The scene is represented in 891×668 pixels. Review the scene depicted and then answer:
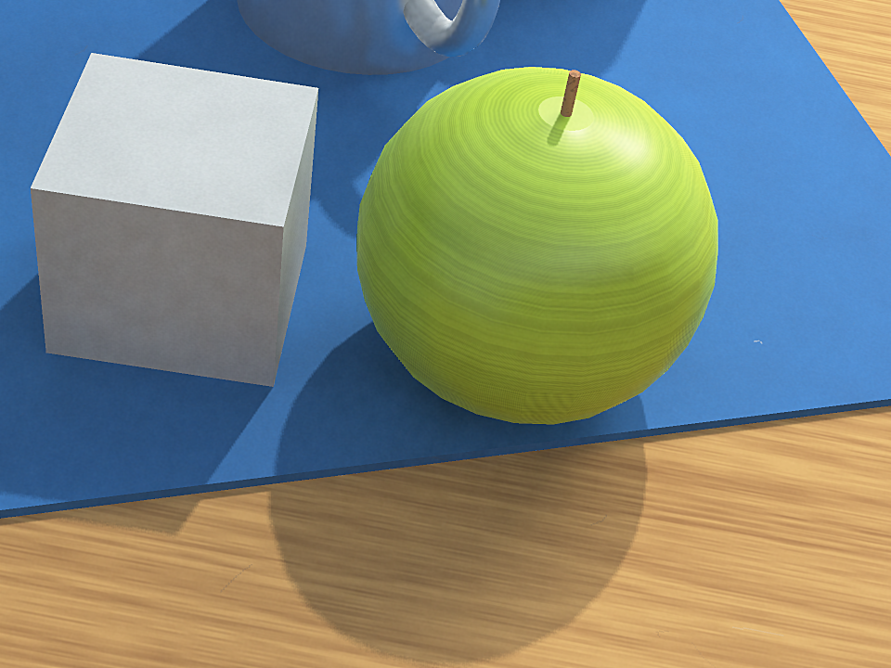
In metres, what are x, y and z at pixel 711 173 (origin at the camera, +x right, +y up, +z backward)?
(0.077, 0.047, -0.429)

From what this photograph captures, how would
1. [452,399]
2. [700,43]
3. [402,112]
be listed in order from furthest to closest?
1. [700,43]
2. [402,112]
3. [452,399]

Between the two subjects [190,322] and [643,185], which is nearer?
[643,185]

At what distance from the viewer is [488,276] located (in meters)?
0.30

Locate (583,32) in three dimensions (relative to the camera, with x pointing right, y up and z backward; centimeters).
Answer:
(4.4, 9.6, -47.2)

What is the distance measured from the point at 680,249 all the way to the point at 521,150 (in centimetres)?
4.0

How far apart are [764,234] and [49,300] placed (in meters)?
0.20

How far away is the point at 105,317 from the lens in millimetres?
338

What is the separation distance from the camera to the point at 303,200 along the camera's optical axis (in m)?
0.36

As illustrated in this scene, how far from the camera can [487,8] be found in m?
0.39

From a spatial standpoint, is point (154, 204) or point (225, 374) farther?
point (225, 374)

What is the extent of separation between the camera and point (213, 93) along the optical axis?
13.51 inches

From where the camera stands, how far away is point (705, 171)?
1.408ft

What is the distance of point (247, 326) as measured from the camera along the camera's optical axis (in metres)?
0.34

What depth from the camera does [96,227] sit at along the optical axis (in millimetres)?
319

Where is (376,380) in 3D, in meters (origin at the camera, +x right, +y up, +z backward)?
(-0.017, -0.011, -0.355)

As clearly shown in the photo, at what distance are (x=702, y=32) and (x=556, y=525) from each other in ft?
0.69

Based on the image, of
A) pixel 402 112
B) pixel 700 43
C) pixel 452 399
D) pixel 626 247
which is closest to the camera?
pixel 626 247

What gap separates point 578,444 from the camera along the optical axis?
35.3 cm

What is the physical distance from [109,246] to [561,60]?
18.7cm

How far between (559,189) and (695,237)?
3.4cm
